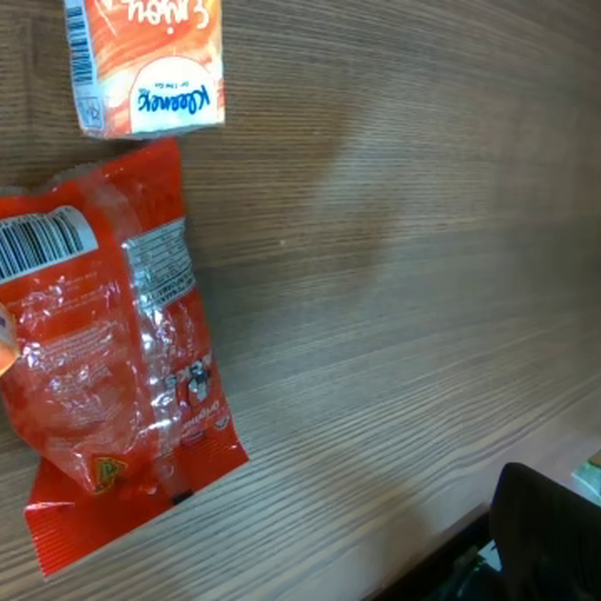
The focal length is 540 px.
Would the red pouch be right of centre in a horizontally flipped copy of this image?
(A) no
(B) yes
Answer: (B)
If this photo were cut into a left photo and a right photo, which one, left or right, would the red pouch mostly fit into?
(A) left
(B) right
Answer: (A)
